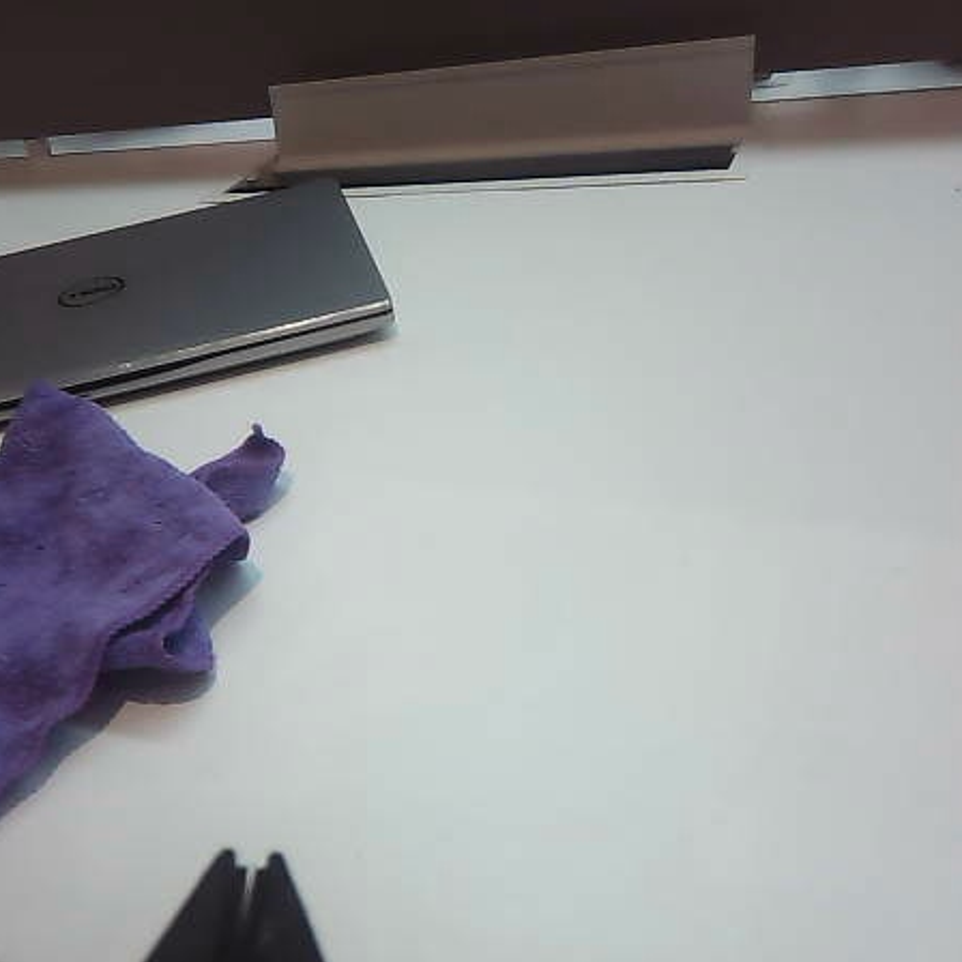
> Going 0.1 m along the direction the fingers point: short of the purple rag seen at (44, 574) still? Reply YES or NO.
YES.
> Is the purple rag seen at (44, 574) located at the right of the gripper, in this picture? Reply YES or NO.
NO.
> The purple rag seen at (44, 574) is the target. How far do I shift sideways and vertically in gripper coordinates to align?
0.105 m left, 0.123 m down.
